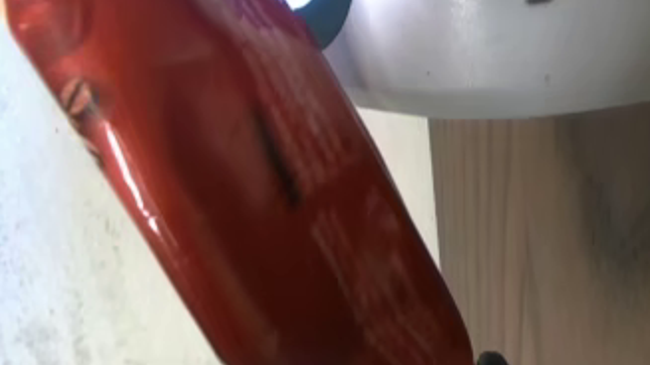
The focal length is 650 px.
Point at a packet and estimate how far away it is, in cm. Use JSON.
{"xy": [165, 40], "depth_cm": 5.2}
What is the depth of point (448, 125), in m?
0.226
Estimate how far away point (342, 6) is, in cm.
7.8
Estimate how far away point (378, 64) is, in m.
0.080
